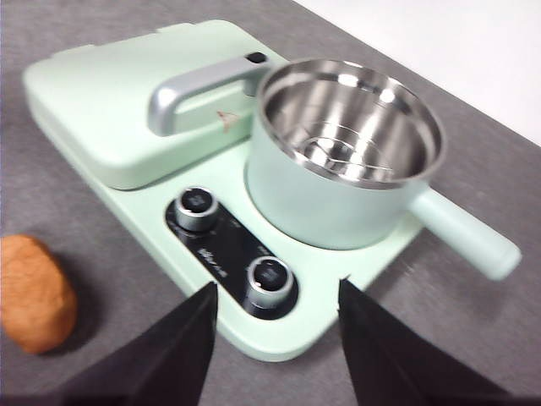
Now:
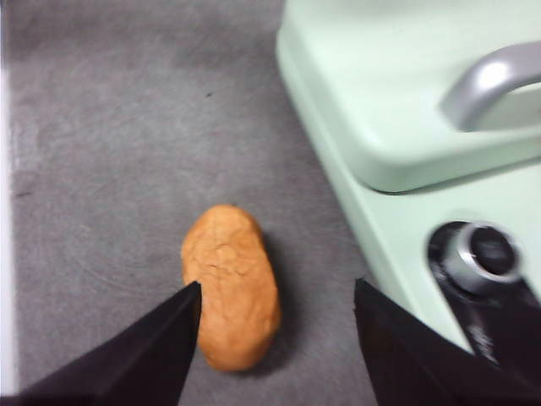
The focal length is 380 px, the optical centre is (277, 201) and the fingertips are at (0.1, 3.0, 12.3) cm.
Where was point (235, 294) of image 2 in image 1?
[27, 289]
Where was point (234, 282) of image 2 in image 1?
[25, 281]
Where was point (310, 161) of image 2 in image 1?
[87, 191]
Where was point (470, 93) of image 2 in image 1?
[158, 110]
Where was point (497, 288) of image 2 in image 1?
[209, 221]
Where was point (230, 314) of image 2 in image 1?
[26, 302]
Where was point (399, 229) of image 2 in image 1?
[145, 210]
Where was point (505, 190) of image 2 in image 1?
[213, 167]
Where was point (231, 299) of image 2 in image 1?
[25, 293]
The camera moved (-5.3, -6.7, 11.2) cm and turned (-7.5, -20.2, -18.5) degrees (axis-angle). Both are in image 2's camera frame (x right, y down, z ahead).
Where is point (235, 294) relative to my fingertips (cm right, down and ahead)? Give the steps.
In image 1: (27, 289)
Lens distortion: small
With the camera's turn undone = (27, 289) rotated by (7.5, 20.2, 18.5) degrees = (183, 178)
Parallax in y = 178 - 294 = -116 px
Pixels from centre = 178 - 201 = -23 px
Depth = (focal length * move down - pixels from centre * move ahead) / parallax = (380 * (-6.7) - (-23) * 11.2) / (-116) = (-2546 - (-257.6)) / (-116) = -2288.4 / (-116) = 19.7 cm
Right of the camera = (x - centre x) * depth / focal length = (235 - 277) * 19.7 / 380 = -2.2 cm
Down from the camera = (y - centre y) * depth / focal length = (294 - 201) * 19.7 / 380 = 4.8 cm
From the fingertips = (right, down, depth) - fingertips = (-2.2, 4.8, 19.7) - (0.1, 3.0, 12.3) = (-2.3, 1.8, 7.4) cm
If I closed now, would that point be between the fingertips? no
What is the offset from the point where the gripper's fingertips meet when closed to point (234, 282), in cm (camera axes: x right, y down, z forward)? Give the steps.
In image 1: (25, 281)
Lens distortion: small
With the camera's turn undone = (25, 281) rotated by (7.5, 20.2, 18.5) degrees = (183, 171)
Parallax in y = 171 - 282 = -111 px
Pixels from centre = 171 - 201 = -30 px
Depth = (focal length * move down - pixels from centre * move ahead) / parallax = (380 * (-6.7) - (-30) * 11.2) / (-111) = (-2546 - (-336)) / (-111) = -2210 / (-111) = 19.9 cm
Right of the camera = (x - centre x) * depth / focal length = (234 - 277) * 19.9 / 380 = -2.3 cm
Down from the camera = (y - centre y) * depth / focal length = (282 - 201) * 19.9 / 380 = 4.2 cm
From the fingertips = (right, down, depth) - fingertips = (-2.3, 4.2, 19.9) - (0.1, 3.0, 12.3) = (-2.4, 1.2, 7.6) cm
If I closed now, would that point be between the fingertips? no
